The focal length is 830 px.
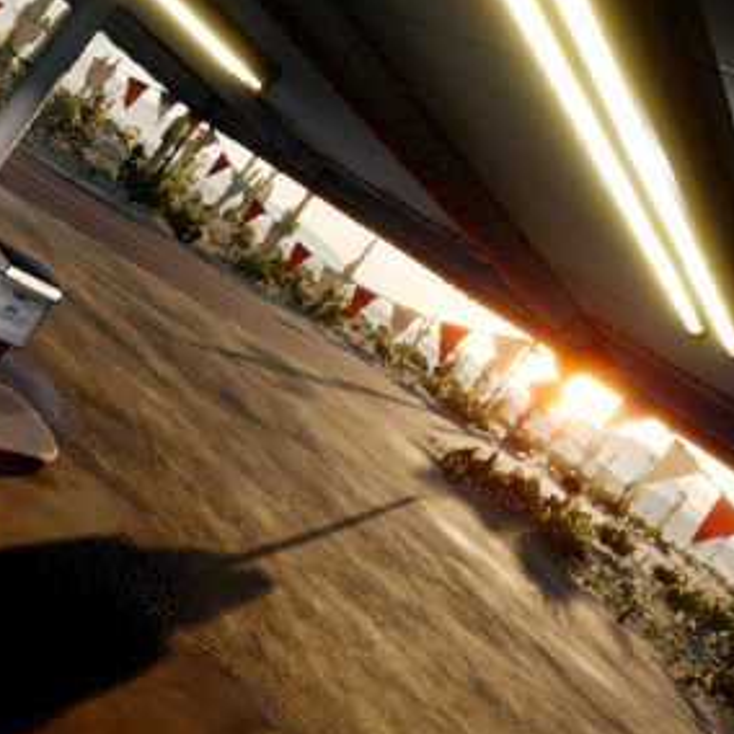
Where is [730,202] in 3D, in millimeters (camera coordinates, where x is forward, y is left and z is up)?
(2832, -1115, 533)

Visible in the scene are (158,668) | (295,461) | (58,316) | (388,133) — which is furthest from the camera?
(295,461)

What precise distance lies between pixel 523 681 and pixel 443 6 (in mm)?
13340

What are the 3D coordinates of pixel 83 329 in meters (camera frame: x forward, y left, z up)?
(13.19, 4.75, 0.63)

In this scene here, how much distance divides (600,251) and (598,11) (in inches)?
106

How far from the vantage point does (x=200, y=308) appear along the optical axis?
22.9 m

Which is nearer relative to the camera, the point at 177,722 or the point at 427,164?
the point at 427,164

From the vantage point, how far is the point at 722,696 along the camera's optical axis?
2694 cm

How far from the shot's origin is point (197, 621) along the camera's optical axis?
7.96 meters

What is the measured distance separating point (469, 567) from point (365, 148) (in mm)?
13740

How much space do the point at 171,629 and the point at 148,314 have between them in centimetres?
1075

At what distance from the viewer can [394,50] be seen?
12.1 ft

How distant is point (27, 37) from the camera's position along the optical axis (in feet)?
26.9

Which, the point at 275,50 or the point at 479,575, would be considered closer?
the point at 275,50

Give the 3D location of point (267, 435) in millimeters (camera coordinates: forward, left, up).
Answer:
(16282, 2043, -1308)

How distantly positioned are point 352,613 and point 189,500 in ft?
8.80

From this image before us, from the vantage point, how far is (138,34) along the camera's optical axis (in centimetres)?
917

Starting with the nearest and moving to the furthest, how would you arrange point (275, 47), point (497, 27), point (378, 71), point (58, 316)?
point (497, 27), point (378, 71), point (275, 47), point (58, 316)

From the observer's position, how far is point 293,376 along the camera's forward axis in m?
24.5

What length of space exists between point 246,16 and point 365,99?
1532 mm

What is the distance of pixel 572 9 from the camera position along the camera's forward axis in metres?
1.88

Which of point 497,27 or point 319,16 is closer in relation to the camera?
point 497,27

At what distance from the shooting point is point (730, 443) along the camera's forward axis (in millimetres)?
6381
